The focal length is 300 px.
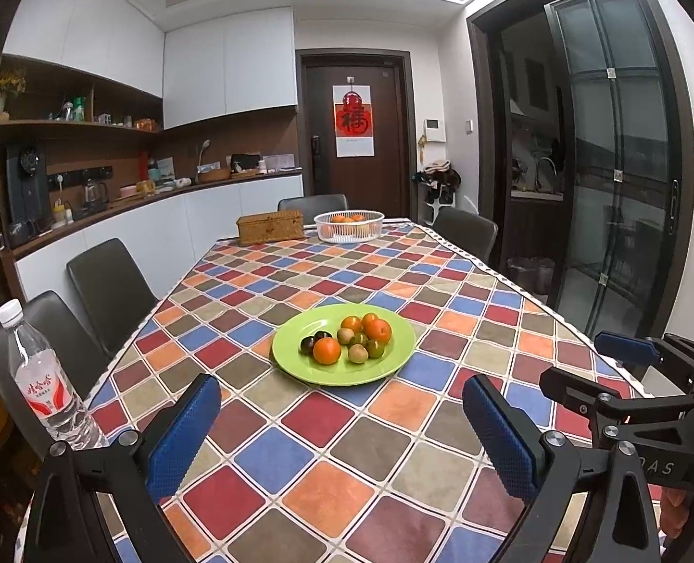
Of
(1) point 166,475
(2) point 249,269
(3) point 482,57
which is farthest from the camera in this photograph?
(3) point 482,57

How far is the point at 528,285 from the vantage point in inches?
80.26

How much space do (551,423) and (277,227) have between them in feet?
3.380

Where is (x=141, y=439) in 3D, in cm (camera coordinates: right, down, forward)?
(-6.1, 4.6, 6.3)

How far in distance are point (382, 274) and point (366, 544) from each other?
1.997 ft

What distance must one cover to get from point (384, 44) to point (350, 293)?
2445mm

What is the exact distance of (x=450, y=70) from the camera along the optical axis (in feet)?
6.181

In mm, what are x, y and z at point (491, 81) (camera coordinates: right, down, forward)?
(1026, -1427, 1559)

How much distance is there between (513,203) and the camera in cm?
195.1

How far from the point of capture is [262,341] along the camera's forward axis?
1.581 ft

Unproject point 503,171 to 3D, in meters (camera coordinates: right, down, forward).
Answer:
(1.119, -0.796, 1.811)

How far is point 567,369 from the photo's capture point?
0.350 metres

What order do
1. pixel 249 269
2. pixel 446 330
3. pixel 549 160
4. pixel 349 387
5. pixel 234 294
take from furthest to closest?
1. pixel 549 160
2. pixel 249 269
3. pixel 234 294
4. pixel 446 330
5. pixel 349 387

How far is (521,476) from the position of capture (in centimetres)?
6.0

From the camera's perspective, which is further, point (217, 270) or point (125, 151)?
point (125, 151)

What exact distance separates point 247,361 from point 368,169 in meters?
2.359

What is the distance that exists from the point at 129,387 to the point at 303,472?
1.058ft

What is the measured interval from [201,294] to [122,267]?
0.626m

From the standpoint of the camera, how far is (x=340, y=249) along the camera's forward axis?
946 millimetres

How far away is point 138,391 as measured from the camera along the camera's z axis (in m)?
0.352

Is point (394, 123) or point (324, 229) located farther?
point (394, 123)

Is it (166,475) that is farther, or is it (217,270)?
(217,270)

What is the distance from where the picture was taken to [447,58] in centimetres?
186.9
